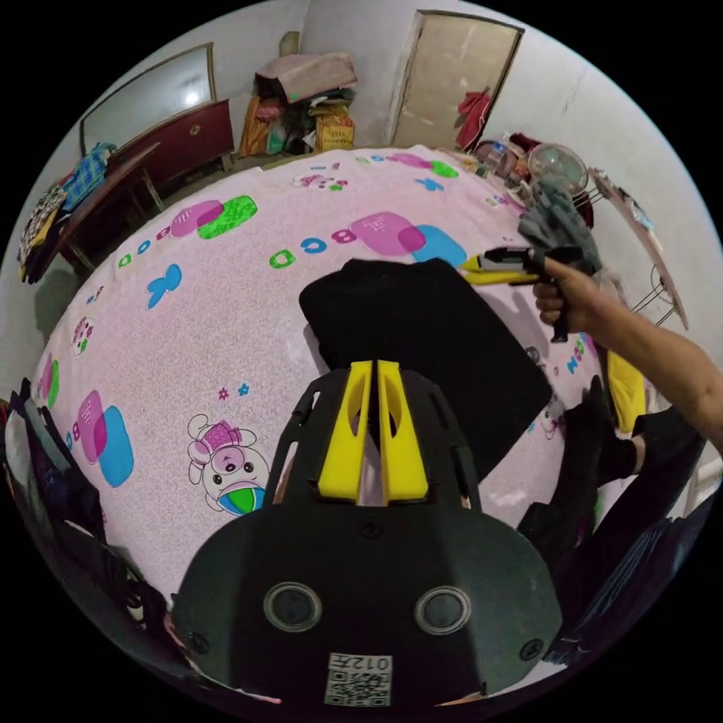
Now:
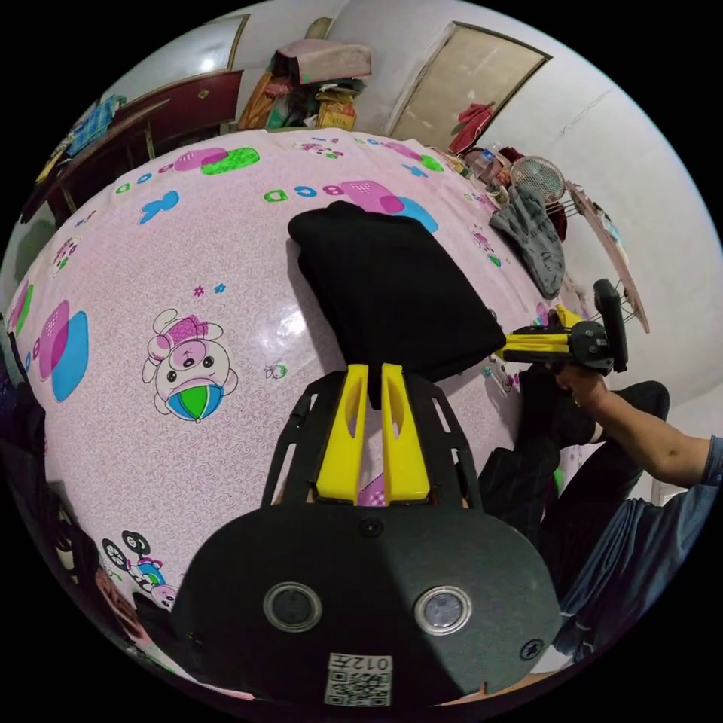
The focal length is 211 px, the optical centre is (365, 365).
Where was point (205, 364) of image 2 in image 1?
[246, 469]
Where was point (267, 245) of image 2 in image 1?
[283, 329]
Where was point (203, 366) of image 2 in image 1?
[245, 471]
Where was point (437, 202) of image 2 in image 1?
[461, 221]
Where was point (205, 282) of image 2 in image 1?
[228, 383]
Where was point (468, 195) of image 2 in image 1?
[489, 200]
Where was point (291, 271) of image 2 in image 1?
[314, 360]
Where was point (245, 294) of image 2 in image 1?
[270, 395]
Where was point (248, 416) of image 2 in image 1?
hidden
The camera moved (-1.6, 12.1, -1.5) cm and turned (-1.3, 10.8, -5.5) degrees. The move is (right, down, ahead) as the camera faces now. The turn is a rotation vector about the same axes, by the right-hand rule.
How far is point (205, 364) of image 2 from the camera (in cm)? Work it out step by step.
In image 1: (246, 469)
Lens distortion: too large to triangulate
Estimated depth ≈ 22.7 cm
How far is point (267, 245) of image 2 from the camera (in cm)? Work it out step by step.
In image 1: (283, 329)
Lens distortion: too large to triangulate
Estimated depth ≈ 29.6 cm
